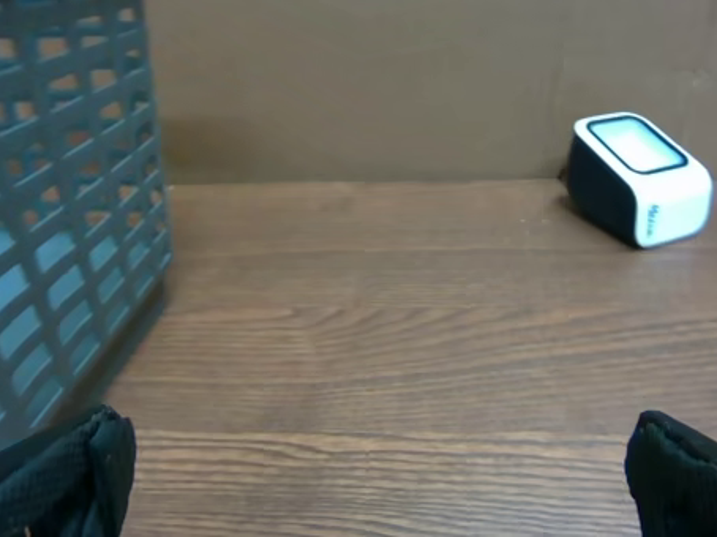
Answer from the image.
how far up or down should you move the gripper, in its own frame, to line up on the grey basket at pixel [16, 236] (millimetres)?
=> Down 20 millimetres.
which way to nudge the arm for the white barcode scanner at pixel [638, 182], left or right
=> Right.
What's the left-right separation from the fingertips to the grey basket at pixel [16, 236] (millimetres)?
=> Left 158 millimetres.
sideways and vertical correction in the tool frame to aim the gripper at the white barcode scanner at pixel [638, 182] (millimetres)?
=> Right 234 millimetres, down 68 millimetres.
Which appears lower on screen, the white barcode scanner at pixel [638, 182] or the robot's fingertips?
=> The robot's fingertips.
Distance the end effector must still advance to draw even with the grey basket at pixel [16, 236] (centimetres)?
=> 13.6 centimetres.
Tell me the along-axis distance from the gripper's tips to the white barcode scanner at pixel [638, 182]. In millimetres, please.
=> 360 millimetres.
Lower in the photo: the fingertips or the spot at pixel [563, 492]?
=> The spot at pixel [563, 492].
